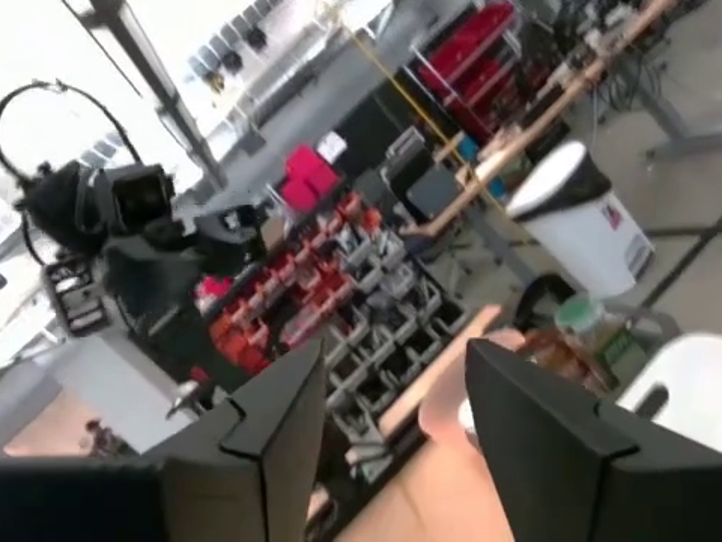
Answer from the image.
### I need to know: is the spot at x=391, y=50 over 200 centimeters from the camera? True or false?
True

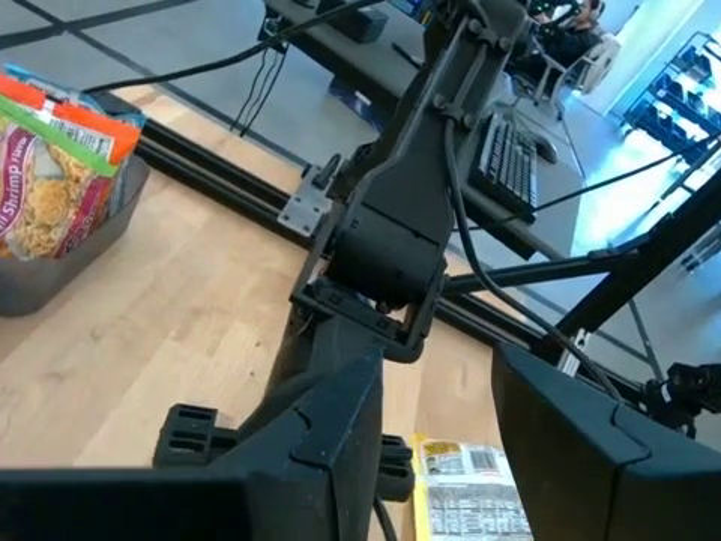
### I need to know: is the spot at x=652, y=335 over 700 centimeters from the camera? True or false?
False

